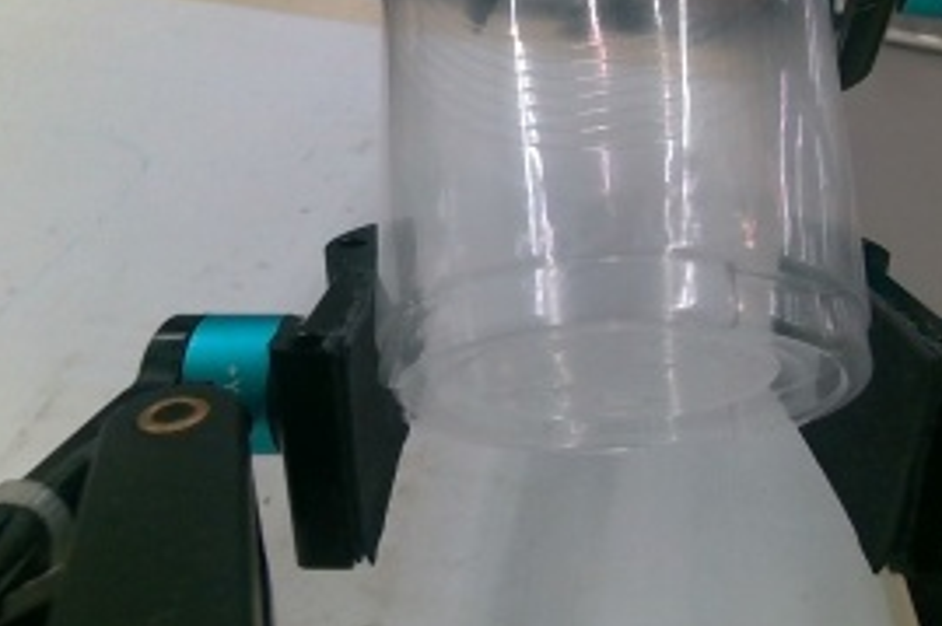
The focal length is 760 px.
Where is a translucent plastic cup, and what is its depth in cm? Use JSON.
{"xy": [625, 306], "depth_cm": 7.6}
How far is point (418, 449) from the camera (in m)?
0.243
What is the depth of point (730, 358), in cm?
8.1
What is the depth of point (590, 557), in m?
0.220
